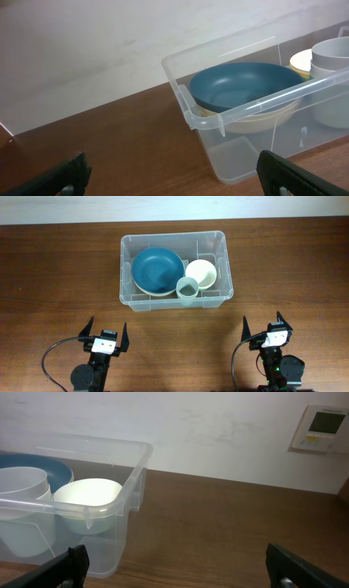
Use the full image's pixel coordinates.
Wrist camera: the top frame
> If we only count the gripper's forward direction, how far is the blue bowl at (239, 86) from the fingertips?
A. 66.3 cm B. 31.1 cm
B. 31.1 cm
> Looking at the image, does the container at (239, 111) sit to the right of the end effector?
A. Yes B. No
A. Yes
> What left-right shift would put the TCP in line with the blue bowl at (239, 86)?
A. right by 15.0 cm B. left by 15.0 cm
A. right by 15.0 cm
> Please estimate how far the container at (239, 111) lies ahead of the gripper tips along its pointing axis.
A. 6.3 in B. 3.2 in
B. 3.2 in
